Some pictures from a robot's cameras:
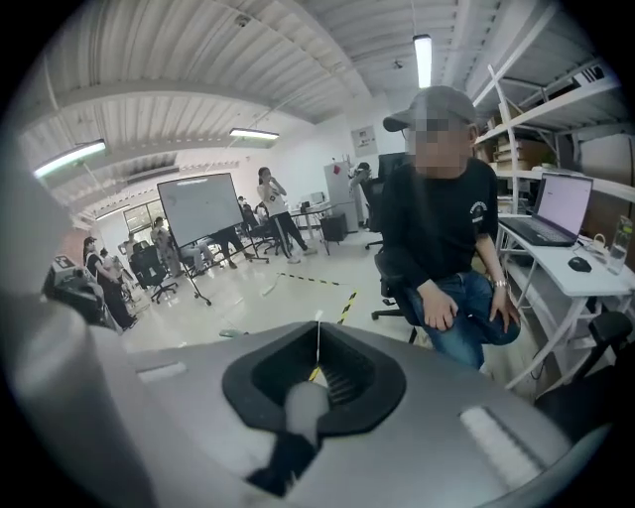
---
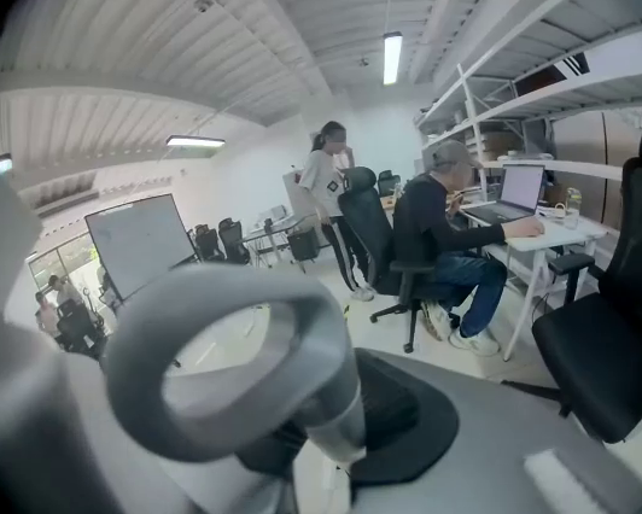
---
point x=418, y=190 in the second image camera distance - 77 cm
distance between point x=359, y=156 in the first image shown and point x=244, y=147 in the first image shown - 305 cm
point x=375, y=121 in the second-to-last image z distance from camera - 233 cm
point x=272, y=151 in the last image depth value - 351 cm
